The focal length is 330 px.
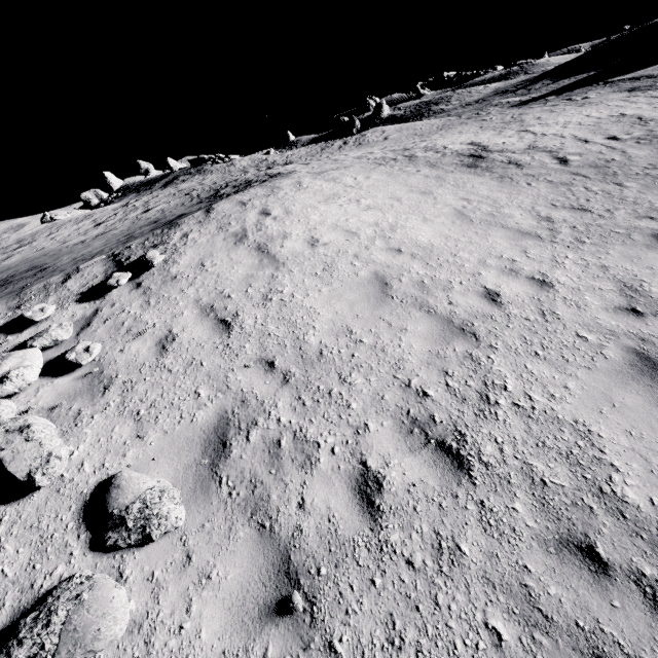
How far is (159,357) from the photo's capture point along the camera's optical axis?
18.3ft

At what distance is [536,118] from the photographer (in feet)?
66.0

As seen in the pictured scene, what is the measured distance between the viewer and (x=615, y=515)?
3.20 meters

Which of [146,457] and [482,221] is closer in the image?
[146,457]

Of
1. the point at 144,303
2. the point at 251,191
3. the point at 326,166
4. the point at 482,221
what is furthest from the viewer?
the point at 326,166

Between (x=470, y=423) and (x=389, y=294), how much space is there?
2.89 meters

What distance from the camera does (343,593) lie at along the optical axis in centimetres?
305

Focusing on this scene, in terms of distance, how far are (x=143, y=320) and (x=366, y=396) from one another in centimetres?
463

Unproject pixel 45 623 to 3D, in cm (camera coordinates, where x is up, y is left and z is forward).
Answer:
(-268, 258, 300)

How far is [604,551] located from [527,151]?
15673 millimetres

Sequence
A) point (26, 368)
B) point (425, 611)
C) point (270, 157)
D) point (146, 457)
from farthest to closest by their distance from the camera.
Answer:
1. point (270, 157)
2. point (26, 368)
3. point (146, 457)
4. point (425, 611)

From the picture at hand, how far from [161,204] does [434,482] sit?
23.6m

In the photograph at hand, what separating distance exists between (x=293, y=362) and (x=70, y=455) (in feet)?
10.5

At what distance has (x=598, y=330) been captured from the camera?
5.07m

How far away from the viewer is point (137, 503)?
3.68m

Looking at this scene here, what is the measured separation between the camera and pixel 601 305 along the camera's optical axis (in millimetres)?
5484

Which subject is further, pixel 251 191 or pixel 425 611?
pixel 251 191

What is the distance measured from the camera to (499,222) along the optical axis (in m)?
8.38

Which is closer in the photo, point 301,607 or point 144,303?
point 301,607

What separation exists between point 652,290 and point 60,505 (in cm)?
926

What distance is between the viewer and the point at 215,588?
10.4 ft

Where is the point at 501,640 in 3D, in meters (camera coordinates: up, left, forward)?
(-2.57, -1.42, 2.71)

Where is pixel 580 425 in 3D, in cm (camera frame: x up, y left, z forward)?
(-115, -302, 395)
